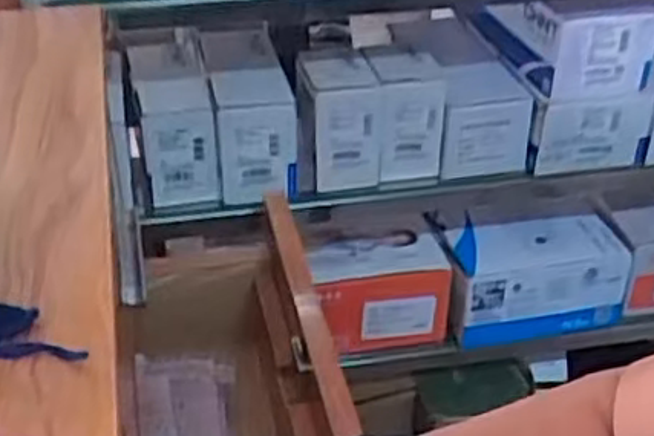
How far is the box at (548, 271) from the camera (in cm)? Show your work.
Edge pixels: (455, 279), (629, 279)
True size ≈ 19.5 cm
Size in the image = 629 − 455 = 174 px
Focal length ≈ 950 px
Depth = focal length × true size / size in the image = 950 × 19.5 / 174 = 106.5 cm
